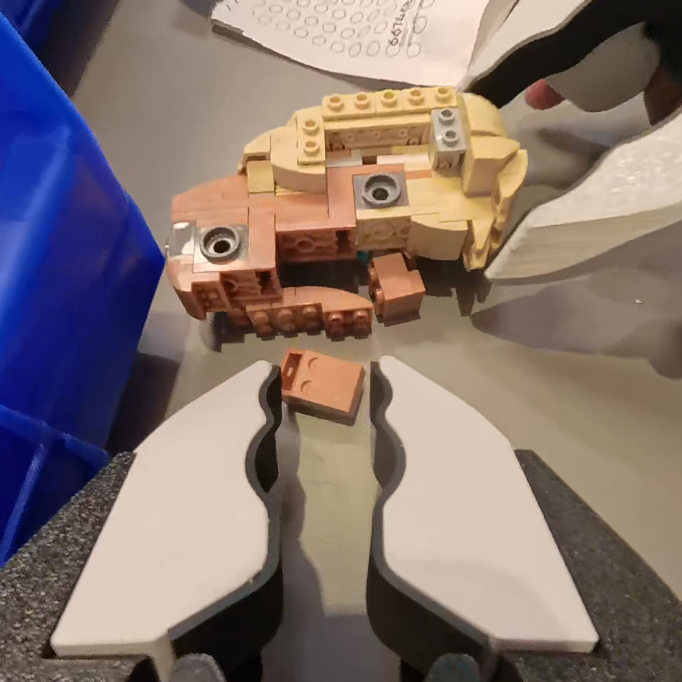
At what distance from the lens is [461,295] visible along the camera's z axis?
181 mm

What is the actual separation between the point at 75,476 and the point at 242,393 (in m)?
0.051

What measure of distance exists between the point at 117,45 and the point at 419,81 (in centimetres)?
13.4

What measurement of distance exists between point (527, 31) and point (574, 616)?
0.156 m

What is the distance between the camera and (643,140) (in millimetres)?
128

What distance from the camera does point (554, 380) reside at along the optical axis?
0.167m

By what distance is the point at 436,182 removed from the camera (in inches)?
6.32

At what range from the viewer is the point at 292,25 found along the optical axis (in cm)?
23.5

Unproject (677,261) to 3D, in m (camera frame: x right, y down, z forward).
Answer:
(0.100, -0.022, 0.156)

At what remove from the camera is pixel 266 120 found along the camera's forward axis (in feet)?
0.709

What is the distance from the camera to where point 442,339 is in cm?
17.4

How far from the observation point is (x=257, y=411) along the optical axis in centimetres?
10.4

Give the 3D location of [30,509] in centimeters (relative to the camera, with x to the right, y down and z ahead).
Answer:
(-6.8, 3.8, 10.4)

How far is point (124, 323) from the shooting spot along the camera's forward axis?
0.136 meters

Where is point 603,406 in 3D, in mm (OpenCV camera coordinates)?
(85, 23, 163)

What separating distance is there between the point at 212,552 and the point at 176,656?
0.015 meters
